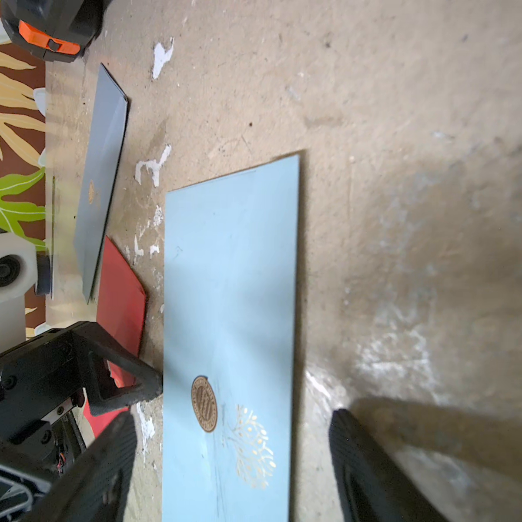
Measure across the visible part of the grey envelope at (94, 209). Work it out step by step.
Actual size ≈ 22.7 cm
Opposite edges: (82, 292), (114, 81)
Size in pixels = √((114 − 82)² + (292 − 81)²) = 213 px
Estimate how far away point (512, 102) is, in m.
0.064
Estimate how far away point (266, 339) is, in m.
0.118
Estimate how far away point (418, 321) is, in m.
0.079
